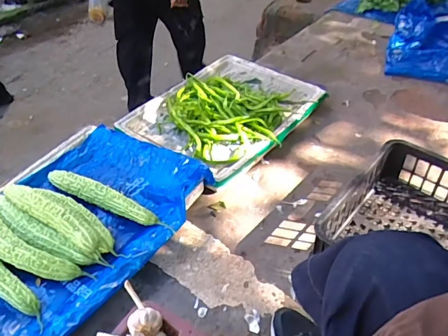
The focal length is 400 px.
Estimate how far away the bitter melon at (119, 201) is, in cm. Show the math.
Edges: (48, 174), (174, 229)
Physical span ≈ 34.6 cm
Apparent span = √((174 - 48)² + (229 - 174)²) = 137 px
Depth = focal length · physical span / apparent span = 400 · 34.6 / 137 = 101.0 cm
